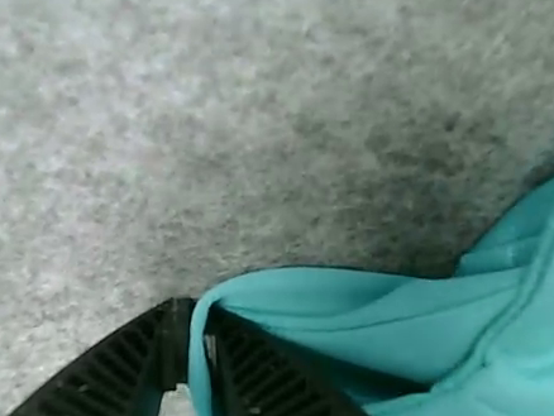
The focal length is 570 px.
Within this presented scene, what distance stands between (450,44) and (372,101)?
0.048 ft

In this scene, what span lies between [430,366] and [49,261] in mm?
76

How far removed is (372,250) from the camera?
0.113 m

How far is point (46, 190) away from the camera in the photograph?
0.324 feet

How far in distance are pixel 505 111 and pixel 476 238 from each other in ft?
0.080

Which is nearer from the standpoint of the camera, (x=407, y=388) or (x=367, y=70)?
(x=367, y=70)

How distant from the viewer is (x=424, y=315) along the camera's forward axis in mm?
111

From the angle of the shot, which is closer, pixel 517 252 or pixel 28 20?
pixel 28 20

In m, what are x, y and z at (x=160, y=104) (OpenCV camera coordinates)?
(-0.019, -0.017, 0.094)

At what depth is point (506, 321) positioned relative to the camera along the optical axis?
111 mm

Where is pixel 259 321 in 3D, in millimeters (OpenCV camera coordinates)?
(-3, 22, 113)

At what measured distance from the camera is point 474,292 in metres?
0.109

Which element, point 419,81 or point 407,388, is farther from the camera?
point 407,388

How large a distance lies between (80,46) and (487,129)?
0.069 metres

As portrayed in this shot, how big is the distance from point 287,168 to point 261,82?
0.053 ft

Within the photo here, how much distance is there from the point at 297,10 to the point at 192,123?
0.024m

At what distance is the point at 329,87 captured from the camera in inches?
3.79

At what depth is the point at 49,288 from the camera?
0.357ft

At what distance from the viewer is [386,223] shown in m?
0.111

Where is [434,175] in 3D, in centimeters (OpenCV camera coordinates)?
(2.8, -0.6, 10.7)

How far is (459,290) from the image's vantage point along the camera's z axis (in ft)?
0.359
